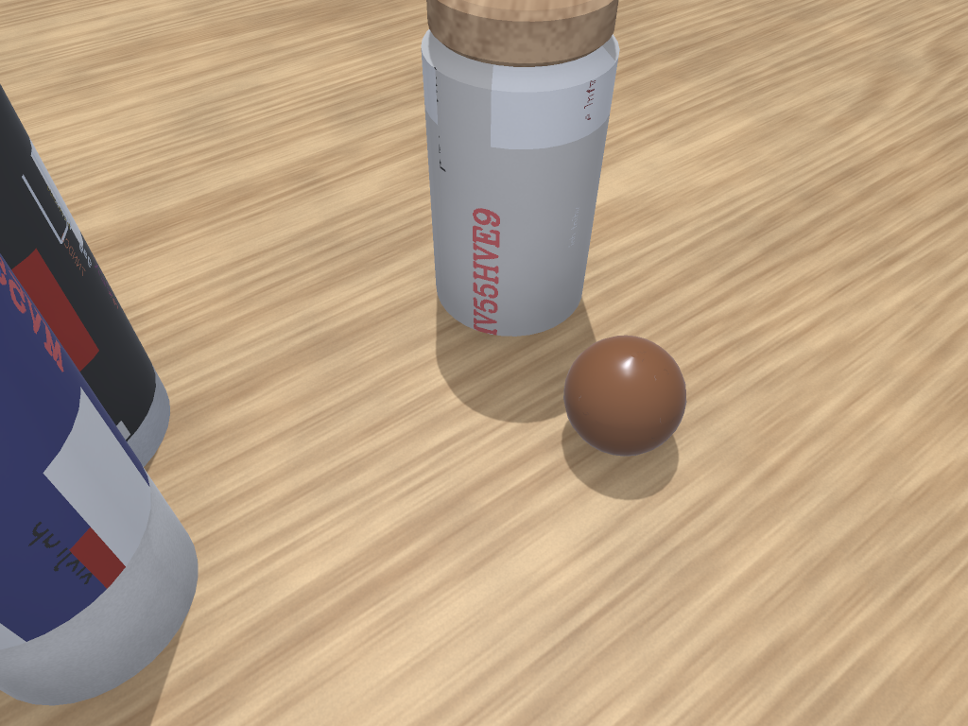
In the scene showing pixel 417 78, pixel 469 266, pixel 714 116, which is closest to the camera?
pixel 469 266

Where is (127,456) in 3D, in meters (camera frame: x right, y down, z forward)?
(-0.087, 0.023, 0.167)

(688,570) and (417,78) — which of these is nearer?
(688,570)

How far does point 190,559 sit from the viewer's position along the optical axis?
0.201 meters

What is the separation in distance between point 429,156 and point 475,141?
0.030 meters

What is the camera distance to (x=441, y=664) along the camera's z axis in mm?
189

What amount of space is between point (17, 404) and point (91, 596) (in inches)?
2.27

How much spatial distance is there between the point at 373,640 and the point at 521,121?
6.05 inches

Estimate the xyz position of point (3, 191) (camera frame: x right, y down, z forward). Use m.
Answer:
(-0.111, -0.040, 0.159)

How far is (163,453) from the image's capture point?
235 millimetres

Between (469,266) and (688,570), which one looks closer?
(688,570)

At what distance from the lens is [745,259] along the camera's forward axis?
11.97 inches

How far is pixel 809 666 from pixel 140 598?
7.08 inches

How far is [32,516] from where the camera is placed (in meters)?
0.135

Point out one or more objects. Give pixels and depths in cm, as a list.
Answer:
- ball (625,395): 20.7 cm

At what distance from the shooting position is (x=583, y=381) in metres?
0.215

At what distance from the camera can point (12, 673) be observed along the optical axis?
162 millimetres

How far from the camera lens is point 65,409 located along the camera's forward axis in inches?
5.47
